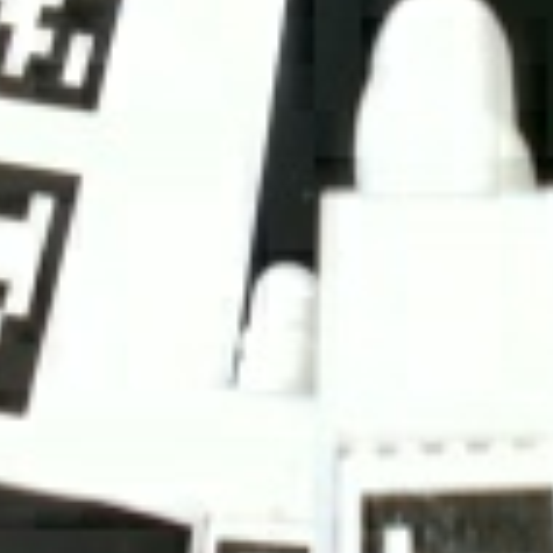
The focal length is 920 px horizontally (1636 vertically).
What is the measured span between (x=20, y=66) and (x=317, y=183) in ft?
0.30

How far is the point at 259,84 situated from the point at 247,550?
0.11 meters

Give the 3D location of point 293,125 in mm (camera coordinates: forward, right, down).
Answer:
(281, 5, -26)

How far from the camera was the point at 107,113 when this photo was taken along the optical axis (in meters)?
0.28

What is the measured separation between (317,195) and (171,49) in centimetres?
5.6

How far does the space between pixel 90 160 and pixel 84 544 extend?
0.07 m

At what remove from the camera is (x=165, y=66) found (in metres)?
0.29

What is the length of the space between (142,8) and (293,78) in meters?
0.05

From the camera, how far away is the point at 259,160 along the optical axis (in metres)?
0.28

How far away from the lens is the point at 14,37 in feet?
0.98

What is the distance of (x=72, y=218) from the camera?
0.885ft

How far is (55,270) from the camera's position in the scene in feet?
0.86

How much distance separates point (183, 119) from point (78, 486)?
0.248 feet

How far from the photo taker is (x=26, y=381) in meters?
0.25

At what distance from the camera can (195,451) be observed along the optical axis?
0.780ft

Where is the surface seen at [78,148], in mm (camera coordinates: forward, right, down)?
(280, -56, -20)

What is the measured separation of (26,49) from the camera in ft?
0.97

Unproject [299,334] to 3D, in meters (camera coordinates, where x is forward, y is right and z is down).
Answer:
(0.220, 0.005, 0.008)
